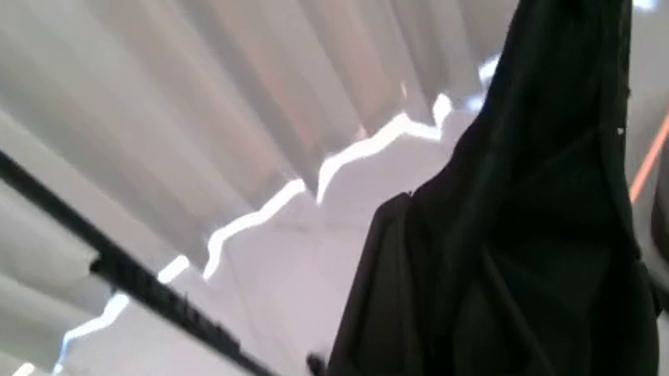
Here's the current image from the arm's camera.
Give me the depth of pixel x=180, y=218.
Answer: 147 centimetres
Give me the depth of pixel x=152, y=31.
Answer: 113 centimetres
Give me the depth of pixel x=48, y=288.
Answer: 144 centimetres
